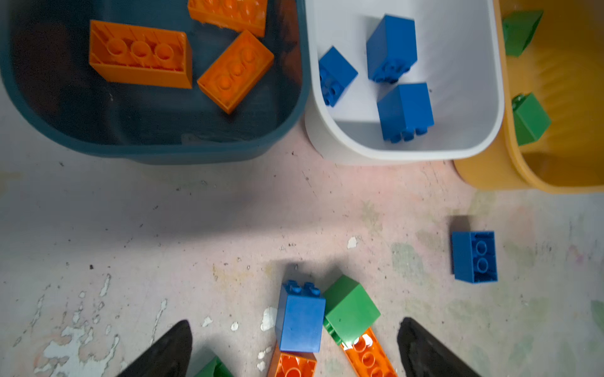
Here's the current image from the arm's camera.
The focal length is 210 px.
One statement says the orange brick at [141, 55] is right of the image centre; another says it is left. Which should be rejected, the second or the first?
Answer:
the first
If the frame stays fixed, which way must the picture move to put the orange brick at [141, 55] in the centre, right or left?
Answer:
right
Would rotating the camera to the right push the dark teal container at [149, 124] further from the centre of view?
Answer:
yes
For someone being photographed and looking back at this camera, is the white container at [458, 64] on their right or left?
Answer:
left
